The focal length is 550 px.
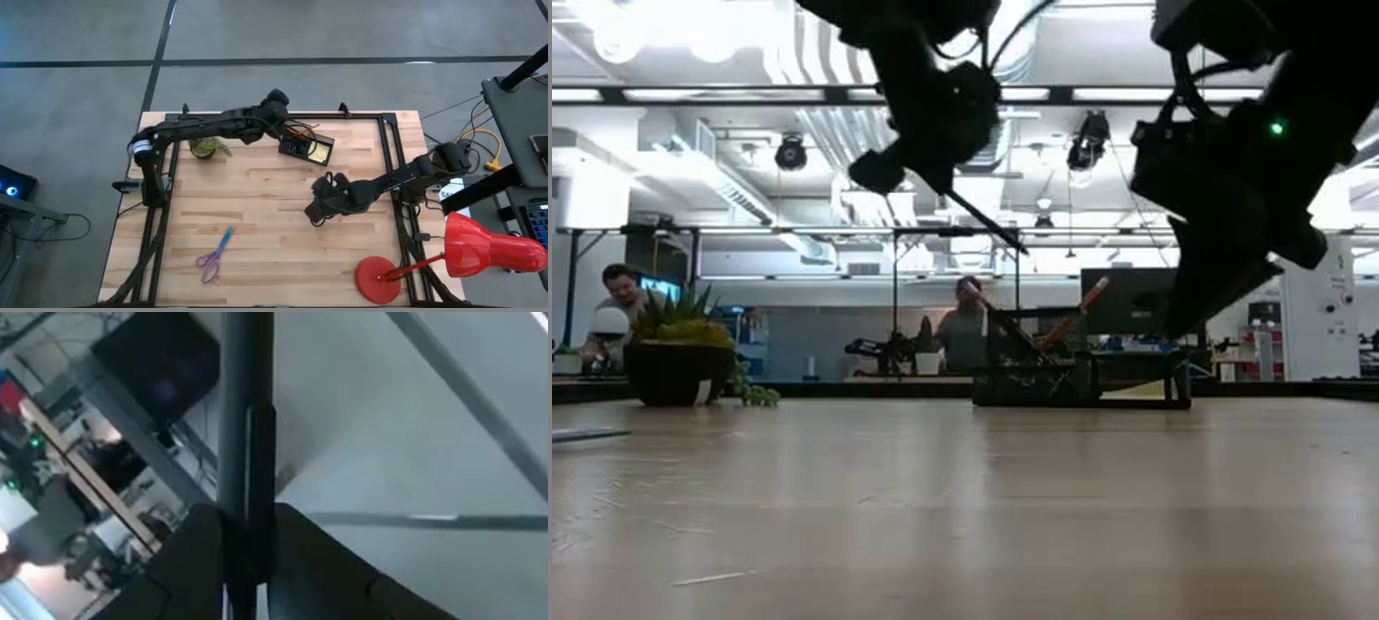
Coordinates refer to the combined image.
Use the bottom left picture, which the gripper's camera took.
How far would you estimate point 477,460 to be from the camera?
1886mm

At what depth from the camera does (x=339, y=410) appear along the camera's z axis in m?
2.225

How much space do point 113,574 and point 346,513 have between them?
4.881 ft

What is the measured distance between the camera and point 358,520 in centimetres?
279.2

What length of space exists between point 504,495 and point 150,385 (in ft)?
4.715

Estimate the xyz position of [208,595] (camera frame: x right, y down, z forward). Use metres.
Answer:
(-0.008, 0.016, 0.070)

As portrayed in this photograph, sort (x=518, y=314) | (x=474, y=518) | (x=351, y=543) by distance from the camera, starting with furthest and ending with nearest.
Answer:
(x=351, y=543) > (x=474, y=518) > (x=518, y=314)

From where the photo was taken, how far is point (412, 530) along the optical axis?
8.168 feet

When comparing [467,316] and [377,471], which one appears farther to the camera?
[377,471]

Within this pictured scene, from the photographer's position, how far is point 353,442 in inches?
91.57

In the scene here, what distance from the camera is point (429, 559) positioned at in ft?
8.417

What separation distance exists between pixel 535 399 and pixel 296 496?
5.560 feet

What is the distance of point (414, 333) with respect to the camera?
168.8 cm

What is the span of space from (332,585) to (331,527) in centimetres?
304.9

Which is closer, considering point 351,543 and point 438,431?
point 438,431

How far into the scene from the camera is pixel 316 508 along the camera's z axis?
3.046m

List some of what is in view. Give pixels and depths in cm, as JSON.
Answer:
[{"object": "thin black pen", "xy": [244, 375], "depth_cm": 9.9}]

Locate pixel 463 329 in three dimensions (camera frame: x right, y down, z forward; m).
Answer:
(0.505, -0.370, 1.552)
